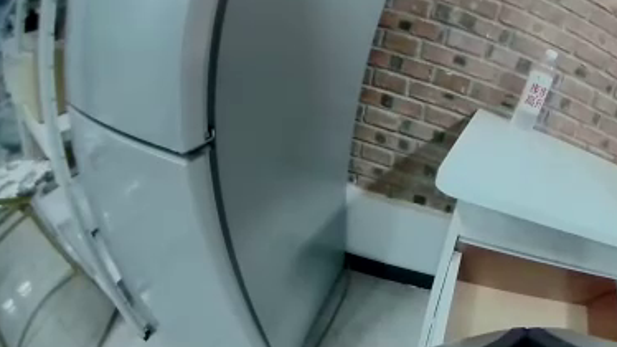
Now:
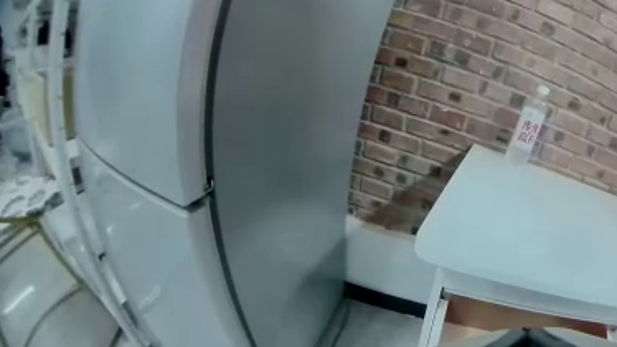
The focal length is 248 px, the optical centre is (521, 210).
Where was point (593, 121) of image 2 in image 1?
[599, 89]
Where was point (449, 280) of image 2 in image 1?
[465, 227]
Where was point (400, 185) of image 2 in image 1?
[402, 152]
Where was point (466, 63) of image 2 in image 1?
[471, 26]
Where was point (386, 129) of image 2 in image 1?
[389, 94]
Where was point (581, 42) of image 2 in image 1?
[589, 9]
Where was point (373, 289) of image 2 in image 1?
[375, 260]
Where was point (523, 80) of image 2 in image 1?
[530, 45]
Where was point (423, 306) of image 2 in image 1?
[428, 275]
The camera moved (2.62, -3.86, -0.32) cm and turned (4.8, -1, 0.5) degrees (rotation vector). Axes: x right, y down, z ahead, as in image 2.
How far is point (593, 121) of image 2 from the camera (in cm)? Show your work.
In image 1: (599, 89)
Lens distortion: too large to triangulate
Estimated depth: about 75.7 cm
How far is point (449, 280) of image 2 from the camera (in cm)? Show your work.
In image 1: (465, 227)
Lens distortion: small
Corrected for the turn = (465, 227) rotated by (-4.8, 1, -0.5) degrees = (469, 248)
Shift in y = 248 - 280 = -32 px
Pixels from centre = 248 - 210 = 38 px
Depth = (focal length * move down - pixels from centre * move ahead) / shift = (248 * (-3.86) - 38 * (-0.32)) / (-32) = (-957.28 - (-12.16)) / (-32) = -945.12 / (-32) = 29.5 cm
